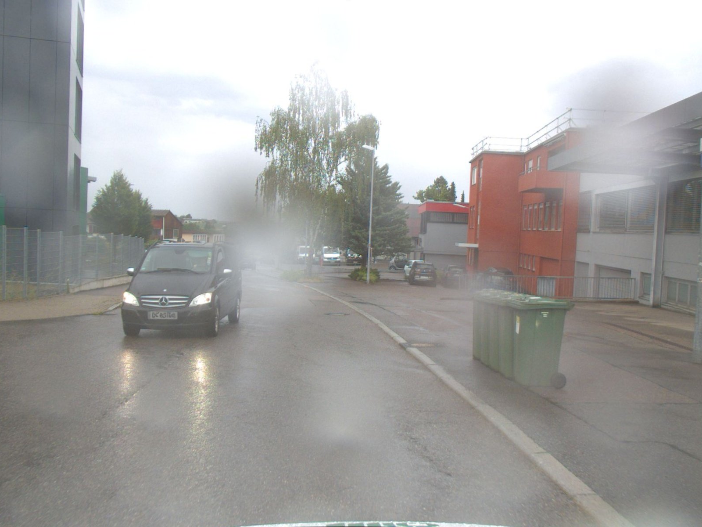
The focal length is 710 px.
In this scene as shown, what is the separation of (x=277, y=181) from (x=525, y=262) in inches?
733

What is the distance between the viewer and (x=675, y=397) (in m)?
8.23

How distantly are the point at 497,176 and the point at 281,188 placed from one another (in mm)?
16290

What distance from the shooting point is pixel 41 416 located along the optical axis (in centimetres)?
694

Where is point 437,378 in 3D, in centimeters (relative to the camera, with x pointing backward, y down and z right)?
(-961, 149, 117)

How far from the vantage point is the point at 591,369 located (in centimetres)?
1026

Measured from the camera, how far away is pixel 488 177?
5283 cm

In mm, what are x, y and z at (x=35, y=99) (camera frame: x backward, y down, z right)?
(-36082, -7963, -16149)

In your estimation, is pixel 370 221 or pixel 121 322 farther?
pixel 370 221

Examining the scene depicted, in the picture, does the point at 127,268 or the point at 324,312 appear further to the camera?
the point at 127,268

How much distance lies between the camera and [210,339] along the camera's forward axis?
14.2 metres

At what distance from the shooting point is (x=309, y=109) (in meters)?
48.5

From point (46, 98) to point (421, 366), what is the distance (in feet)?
105

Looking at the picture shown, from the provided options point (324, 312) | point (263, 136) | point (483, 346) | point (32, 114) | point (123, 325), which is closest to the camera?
point (483, 346)

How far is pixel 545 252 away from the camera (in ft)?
146

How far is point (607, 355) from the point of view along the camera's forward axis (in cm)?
1190

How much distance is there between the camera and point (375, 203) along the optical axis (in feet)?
168

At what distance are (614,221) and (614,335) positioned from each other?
23056 mm

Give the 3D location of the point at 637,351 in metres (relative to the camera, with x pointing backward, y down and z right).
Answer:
(-12.36, 1.46, 4.98)

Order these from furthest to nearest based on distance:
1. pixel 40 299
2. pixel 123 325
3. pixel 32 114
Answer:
pixel 32 114
pixel 40 299
pixel 123 325

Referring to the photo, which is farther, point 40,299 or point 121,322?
point 40,299

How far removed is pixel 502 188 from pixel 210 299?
135 ft

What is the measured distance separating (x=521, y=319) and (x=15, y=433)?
19.6 feet
